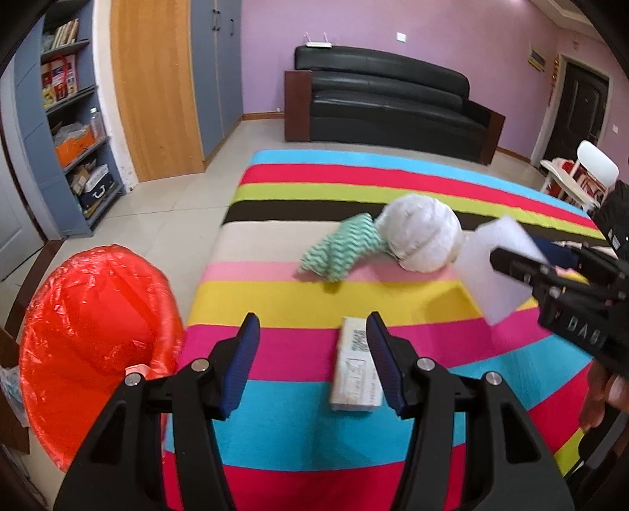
From where the camera is, is the striped cloth seen at x=314, y=424 the more distant one compared to the black sofa seen at x=393, y=98?
[A] Yes [B] No
Answer:
B
which is deeper the green zigzag cloth seen at x=339, y=249 or the small printed carton seen at x=355, y=372
[A] the small printed carton [B] the green zigzag cloth
Answer:
B
Depth to the surface at x=410, y=87, please.
[A] 2.52 meters [B] 4.00 meters [C] 1.59 meters
Answer:
C
Guess how far the surface at x=125, y=145 is from the lens.
[A] 1.01 meters [B] 0.60 meters
Answer:
A
I want to know how far the black sofa seen at x=393, y=98 is from the small printed carton seen at x=355, y=372.
[A] 5.65 meters [B] 1.99 meters [C] 3.35 meters [D] 1.18 meters
Answer:
B
Range to the crumpled white bag seen at x=420, y=238?
[A] 0.18 meters [B] 0.10 meters
Answer:
A
